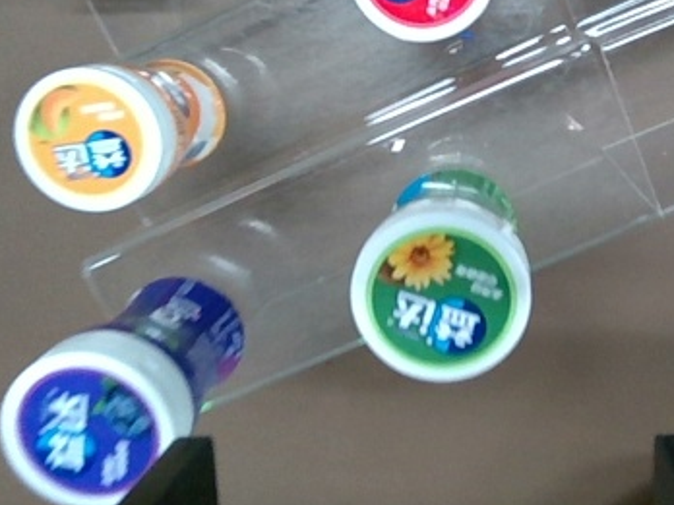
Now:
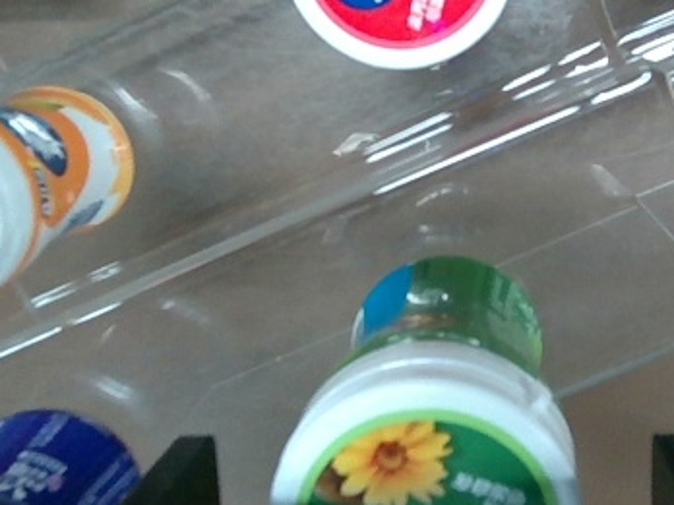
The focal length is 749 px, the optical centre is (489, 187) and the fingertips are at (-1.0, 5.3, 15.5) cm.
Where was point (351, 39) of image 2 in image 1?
[390, 22]
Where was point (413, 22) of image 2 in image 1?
[430, 11]
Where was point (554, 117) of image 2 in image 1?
[526, 74]
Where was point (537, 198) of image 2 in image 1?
[513, 132]
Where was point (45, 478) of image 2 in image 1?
[189, 312]
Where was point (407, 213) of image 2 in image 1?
[427, 140]
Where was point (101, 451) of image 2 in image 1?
[219, 303]
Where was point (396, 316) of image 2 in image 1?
[419, 194]
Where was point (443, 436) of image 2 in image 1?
[450, 242]
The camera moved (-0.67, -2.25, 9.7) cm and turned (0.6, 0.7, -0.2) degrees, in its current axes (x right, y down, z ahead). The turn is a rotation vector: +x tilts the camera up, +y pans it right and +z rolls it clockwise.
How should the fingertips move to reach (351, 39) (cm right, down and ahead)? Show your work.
In image 1: (390, 22)
Lens distortion: small
Corrected for the turn = (390, 22) rotated by (-0.6, -0.7, 0.2) degrees = (381, 30)
Shift in x = 381 - 351 = 30 px
Pixels from centre = 381 - 489 = -108 px
Depth = (focal length × move right - pixels from centre × move ahead) / shift = (749 × (-0.67) - (-108) × 9.7) / 30 = (-501.83 - (-1047.6)) / 30 = 545.77 / 30 = 18.2 cm
Right of the camera = (x - centre x) × depth / focal length = (351 - 489) × 18.2 / 749 = -3.4 cm
Down from the camera = (y - centre y) × depth / focal length = (39 - 187) × 18.2 / 749 = -3.6 cm
From the fingertips = (right, down, depth) - fingertips = (-3.4, -3.6, 18.2) - (-1.0, 5.3, 15.5) = (-2.4, -8.9, 2.7) cm
Between the fingers? no
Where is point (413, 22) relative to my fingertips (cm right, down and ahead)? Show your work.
In image 1: (430, 11)
Lens distortion: small
Corrected for the turn = (430, 11) rotated by (-0.6, -0.7, 0.2) degrees = (422, 19)
Shift in x = 422 - 413 = 9 px, too small to triangulate
Estimated depth ≈ 17.2 cm
Right of the camera = (x - centre x) × depth / focal length = (413 - 489) × 17.2 / 749 = -1.7 cm
Down from the camera = (y - centre y) × depth / focal length = (22 - 187) × 17.2 / 749 = -3.8 cm
From the fingertips = (right, down, depth) - fingertips = (-1.7, -3.8, 17.2) - (-1.0, 5.3, 15.5) = (-0.7, -9.1, 1.7) cm
Between the fingers? no
